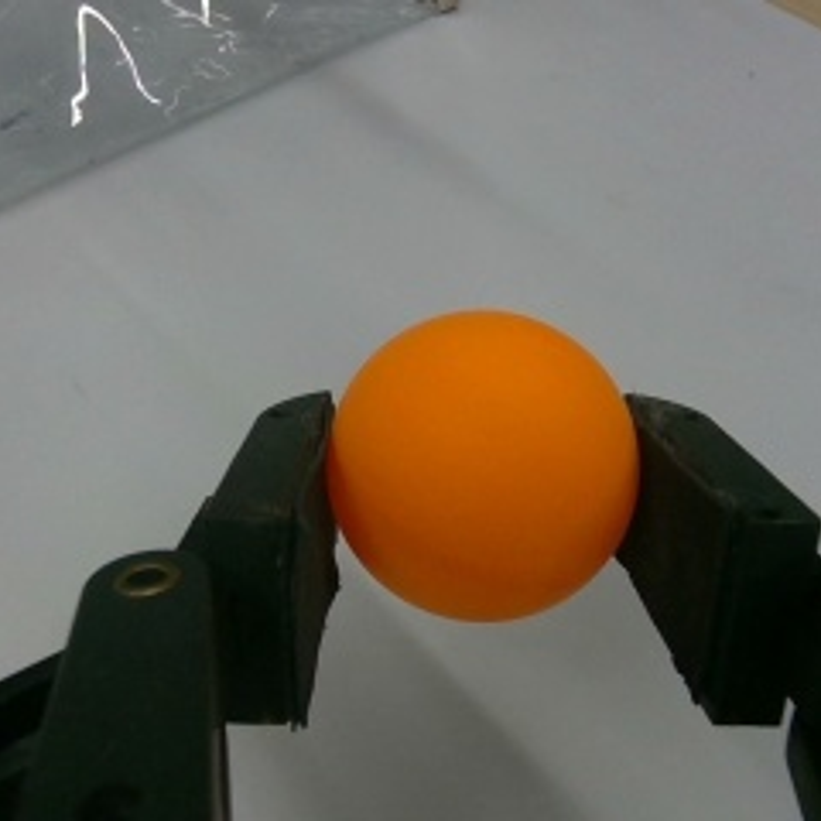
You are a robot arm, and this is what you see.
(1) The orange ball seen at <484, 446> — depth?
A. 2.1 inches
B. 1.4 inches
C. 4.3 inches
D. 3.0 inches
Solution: D.
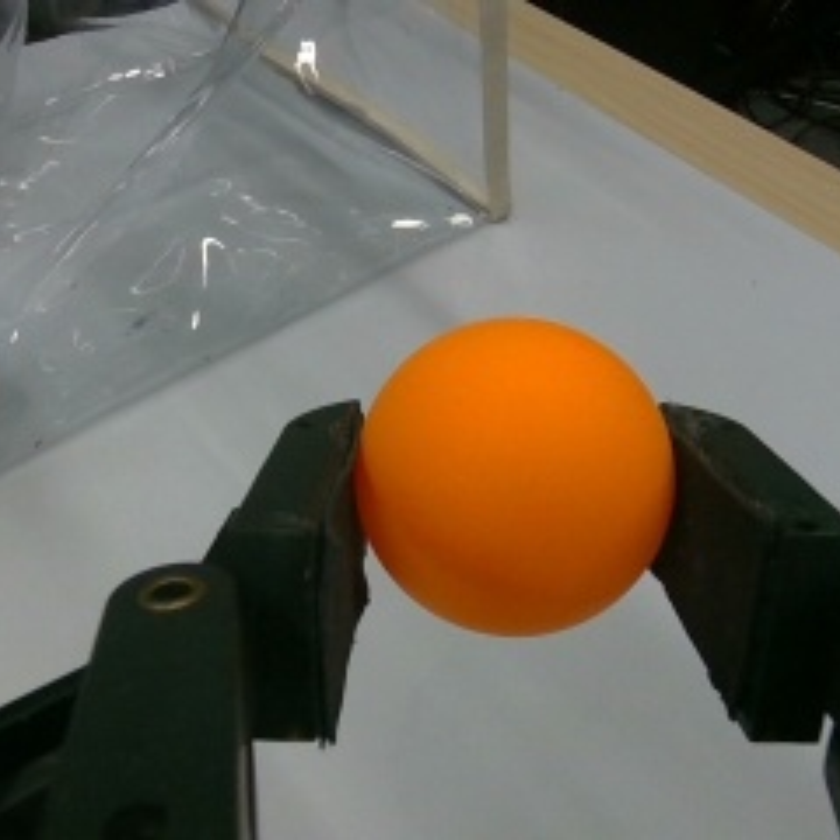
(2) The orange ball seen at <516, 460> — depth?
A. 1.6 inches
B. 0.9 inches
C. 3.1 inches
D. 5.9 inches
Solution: C.
